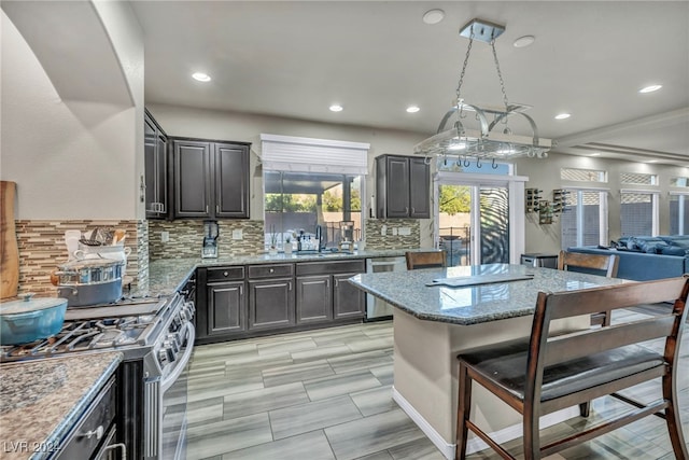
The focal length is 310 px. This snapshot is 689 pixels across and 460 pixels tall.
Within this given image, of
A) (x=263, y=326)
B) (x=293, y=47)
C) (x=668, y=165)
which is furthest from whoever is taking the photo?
(x=668, y=165)

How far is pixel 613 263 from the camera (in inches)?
93.6

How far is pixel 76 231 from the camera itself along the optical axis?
202 centimetres

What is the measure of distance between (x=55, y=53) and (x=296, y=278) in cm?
274

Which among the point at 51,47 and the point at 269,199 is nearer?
the point at 51,47

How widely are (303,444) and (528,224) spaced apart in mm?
6051

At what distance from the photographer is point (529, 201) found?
6195mm

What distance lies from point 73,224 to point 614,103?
19.2ft

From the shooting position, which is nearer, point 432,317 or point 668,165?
point 432,317

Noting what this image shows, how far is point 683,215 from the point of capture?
27.8 ft

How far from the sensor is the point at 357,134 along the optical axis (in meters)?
4.78

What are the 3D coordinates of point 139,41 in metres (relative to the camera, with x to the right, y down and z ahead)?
(-1.52, -1.39, 2.30)

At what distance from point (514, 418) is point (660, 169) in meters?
9.72

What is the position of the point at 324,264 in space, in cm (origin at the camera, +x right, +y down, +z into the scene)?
(-25, 43, 386)

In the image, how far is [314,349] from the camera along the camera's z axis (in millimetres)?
3260

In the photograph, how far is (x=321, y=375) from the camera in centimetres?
271

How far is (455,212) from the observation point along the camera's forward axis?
18.5 feet

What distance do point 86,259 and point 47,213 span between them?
2.12 ft

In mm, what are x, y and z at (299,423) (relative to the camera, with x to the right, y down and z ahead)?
(-297, 1289, 2068)

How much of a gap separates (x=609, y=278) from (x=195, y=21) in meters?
3.49

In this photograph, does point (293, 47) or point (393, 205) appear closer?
point (293, 47)

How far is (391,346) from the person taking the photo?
10.9 feet

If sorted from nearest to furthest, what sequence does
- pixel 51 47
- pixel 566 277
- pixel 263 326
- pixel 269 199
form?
pixel 51 47, pixel 566 277, pixel 263 326, pixel 269 199
